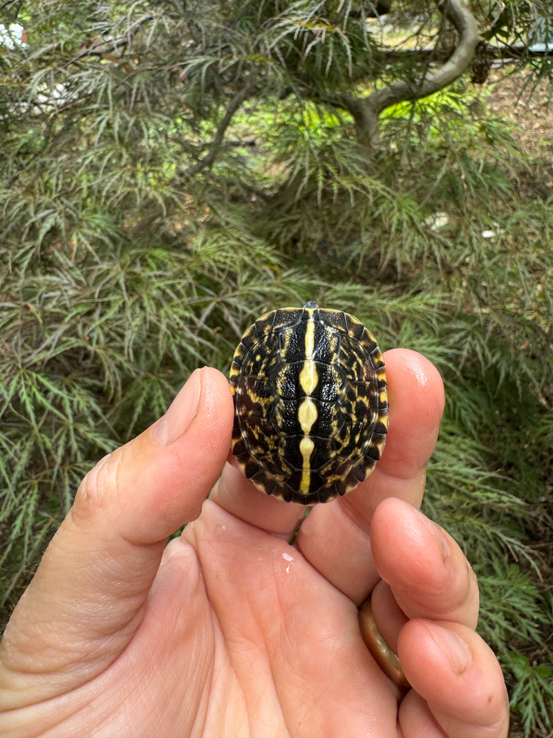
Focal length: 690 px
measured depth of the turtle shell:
4.4 inches.
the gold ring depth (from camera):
4.3 inches.
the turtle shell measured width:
1.0 inches.
